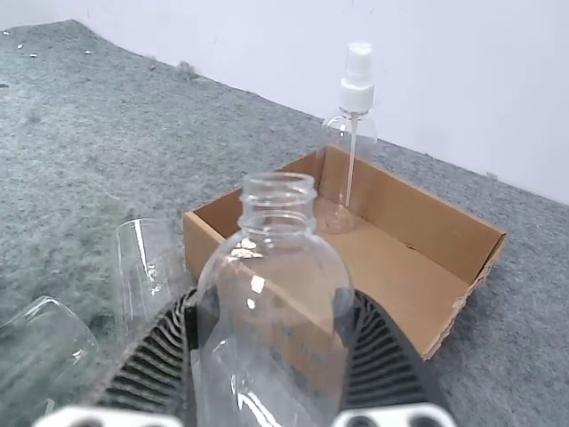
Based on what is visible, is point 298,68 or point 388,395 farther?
point 298,68

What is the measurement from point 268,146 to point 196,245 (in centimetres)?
24.7

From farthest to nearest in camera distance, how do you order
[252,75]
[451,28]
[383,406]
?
[252,75]
[451,28]
[383,406]

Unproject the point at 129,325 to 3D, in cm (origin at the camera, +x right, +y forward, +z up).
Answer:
(-11.0, 27.1, -7.5)

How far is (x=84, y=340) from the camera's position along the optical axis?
250 mm

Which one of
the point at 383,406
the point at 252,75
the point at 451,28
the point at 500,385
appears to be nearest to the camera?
the point at 383,406

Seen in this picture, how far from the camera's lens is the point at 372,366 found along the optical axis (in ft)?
0.315

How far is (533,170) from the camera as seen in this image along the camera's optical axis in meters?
0.471

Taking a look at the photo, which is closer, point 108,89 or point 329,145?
point 329,145

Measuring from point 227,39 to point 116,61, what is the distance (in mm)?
184

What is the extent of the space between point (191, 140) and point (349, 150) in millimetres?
230

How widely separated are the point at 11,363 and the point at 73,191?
0.192 meters

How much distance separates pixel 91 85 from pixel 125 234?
326 millimetres

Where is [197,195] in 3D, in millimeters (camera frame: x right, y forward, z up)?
(-97, 410, 19)

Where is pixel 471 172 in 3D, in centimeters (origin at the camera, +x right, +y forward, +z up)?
(22.5, 50.7, 5.3)

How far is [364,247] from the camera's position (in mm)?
374

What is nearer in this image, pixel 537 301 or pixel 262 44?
pixel 537 301

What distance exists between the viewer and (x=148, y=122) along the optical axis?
50.5cm

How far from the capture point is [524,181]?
1.584ft

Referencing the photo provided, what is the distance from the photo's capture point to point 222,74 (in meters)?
0.633

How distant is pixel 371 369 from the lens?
0.095 meters

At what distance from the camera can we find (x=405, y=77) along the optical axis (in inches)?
19.34

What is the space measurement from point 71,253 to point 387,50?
15.91 inches
